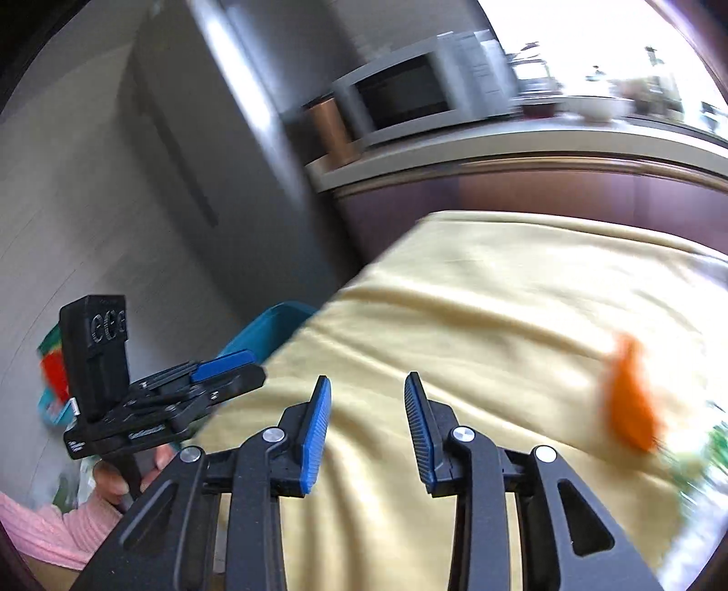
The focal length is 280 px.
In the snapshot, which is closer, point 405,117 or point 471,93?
point 471,93

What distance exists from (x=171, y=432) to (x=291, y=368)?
0.490 feet

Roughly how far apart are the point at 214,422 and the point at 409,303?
0.776 feet

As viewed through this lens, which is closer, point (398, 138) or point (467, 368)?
point (467, 368)

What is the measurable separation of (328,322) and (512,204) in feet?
1.41

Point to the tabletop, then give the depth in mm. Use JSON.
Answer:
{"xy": [478, 309], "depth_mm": 220}

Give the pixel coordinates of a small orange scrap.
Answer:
(630,396)

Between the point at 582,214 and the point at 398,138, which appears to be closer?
the point at 582,214

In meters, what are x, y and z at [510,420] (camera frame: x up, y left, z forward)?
(-0.065, -0.089, 0.147)

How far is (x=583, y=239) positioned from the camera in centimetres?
22.4

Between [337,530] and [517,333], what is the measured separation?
18.6 cm

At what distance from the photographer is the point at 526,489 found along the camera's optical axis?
0.06 metres

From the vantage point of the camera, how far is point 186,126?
598mm

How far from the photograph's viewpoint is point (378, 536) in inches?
4.84

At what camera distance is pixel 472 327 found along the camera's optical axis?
0.21 m

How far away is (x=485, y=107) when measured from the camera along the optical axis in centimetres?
48.9

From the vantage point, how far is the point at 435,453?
73mm

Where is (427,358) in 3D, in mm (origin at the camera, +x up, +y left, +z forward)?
(-33, -48, 213)

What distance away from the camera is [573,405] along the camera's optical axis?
0.432 feet
